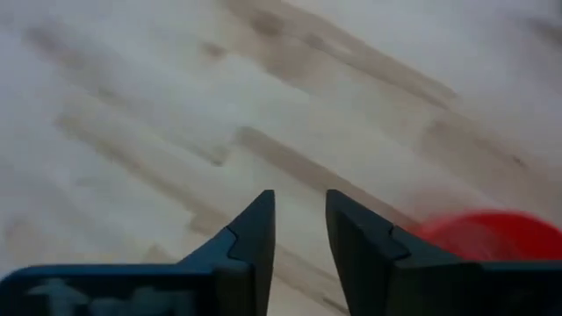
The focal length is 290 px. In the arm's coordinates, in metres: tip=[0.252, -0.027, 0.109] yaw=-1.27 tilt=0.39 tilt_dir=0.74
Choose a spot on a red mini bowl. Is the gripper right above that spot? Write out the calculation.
Red mini bowl: pixel (485, 235)
Where the gripper would land: (318, 177)
Gap right in the image ~ 0.118 m
Gap up in the image ~ -0.038 m
Image right, in the arm's axes = (cos(yaw), sin(yaw)) = (cos(-1.27), sin(-1.27)) = (0.296, -0.955)
Image up, in the arm's axes = (-sin(yaw), cos(yaw)) = (0.955, 0.296)
Move = gap right * image right + gap up * image up = 0.118 * (0.296, -0.955) + (-0.038) * (0.955, 0.296) = (-0.001, -0.124) m
Goal = tip + move = (0.252, -0.027) + (-0.001, -0.124) = (0.251, -0.151) m
Length of the move = sqrt((-0.001)**2 + (-0.124)**2) = 0.124 m
Lined up (within 0.02 m)? 0.124 >= 0.02, so no
